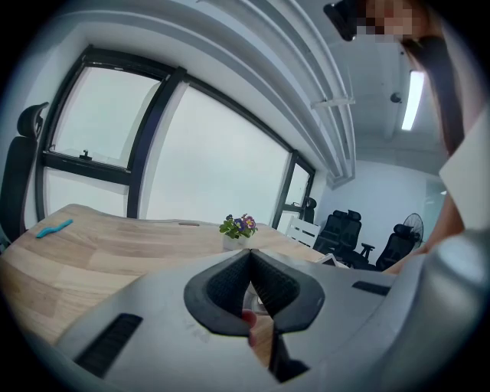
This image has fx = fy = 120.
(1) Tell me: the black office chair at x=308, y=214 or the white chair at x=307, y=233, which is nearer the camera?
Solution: The white chair
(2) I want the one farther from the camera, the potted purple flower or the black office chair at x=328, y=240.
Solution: The black office chair
